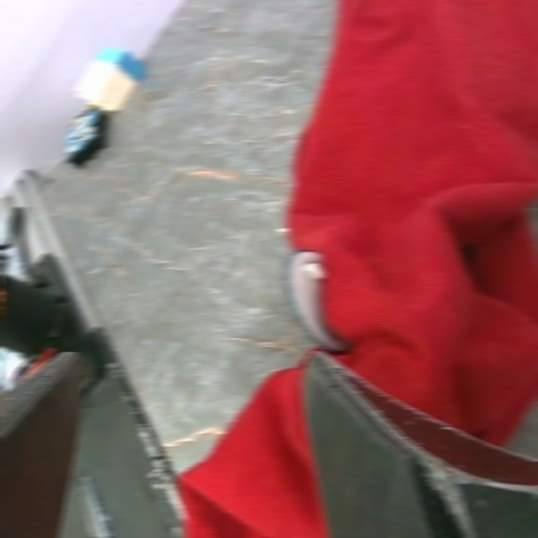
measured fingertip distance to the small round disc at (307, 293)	6.7cm
